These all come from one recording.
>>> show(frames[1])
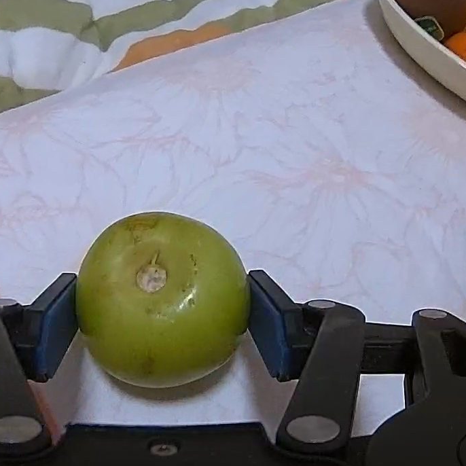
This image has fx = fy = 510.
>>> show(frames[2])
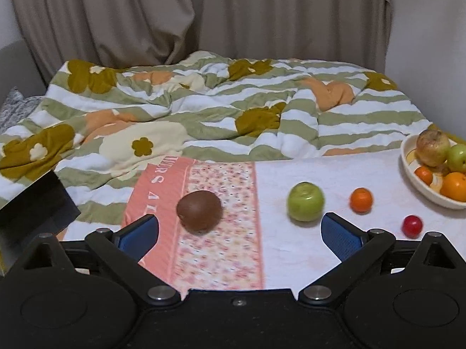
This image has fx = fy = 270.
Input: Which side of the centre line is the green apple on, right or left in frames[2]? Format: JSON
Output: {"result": "right"}
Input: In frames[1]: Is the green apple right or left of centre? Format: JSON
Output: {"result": "left"}
